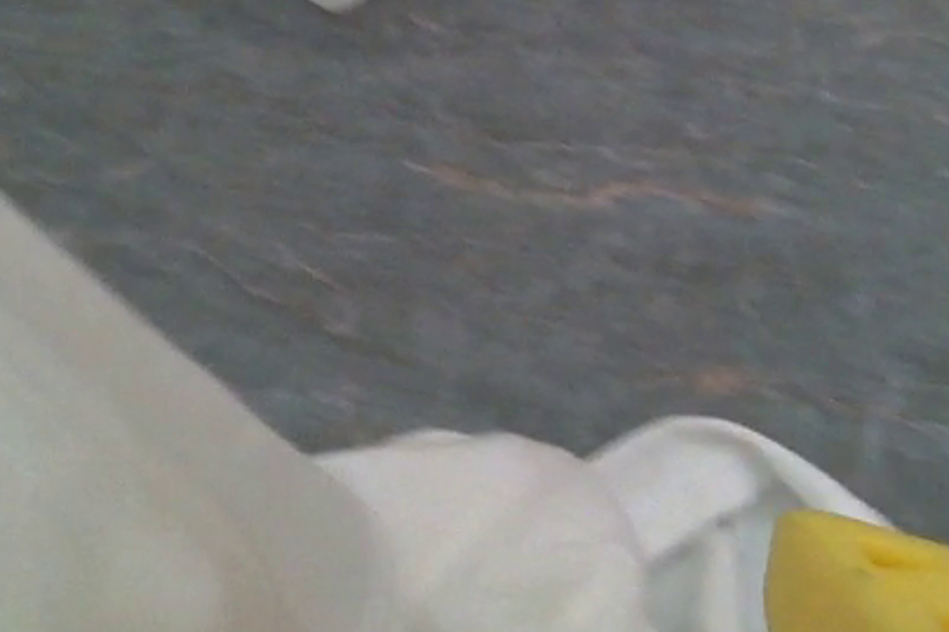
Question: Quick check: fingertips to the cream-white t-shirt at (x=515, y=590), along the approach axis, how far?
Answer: 11.0 cm

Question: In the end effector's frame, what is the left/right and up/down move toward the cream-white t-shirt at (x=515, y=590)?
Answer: right: 0.4 cm, down: 13.0 cm

